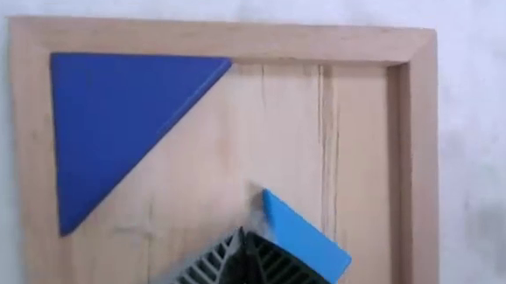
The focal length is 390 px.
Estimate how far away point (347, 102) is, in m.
0.127
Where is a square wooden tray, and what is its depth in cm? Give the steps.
Position in the image: (321, 115)
Opposite edges: (21, 191), (437, 203)
Size in the image = sqrt((437 - 21)^2 + (203 - 191)^2) = 416 px
True size: about 12.4 cm
Depth = focal length * true size / size in the image = 390 * 12.4 / 416 = 11.6 cm
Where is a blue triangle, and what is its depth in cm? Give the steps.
Position in the image: (296, 235)
Opposite edges: (263, 210), (342, 273)
Size in the image = sqrt((342 - 263)^2 + (273 - 210)^2) = 101 px
True size: about 3.2 cm
Depth = focal length * true size / size in the image = 390 * 3.2 / 101 = 12.4 cm
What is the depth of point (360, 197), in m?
0.129
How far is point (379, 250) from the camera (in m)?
0.131
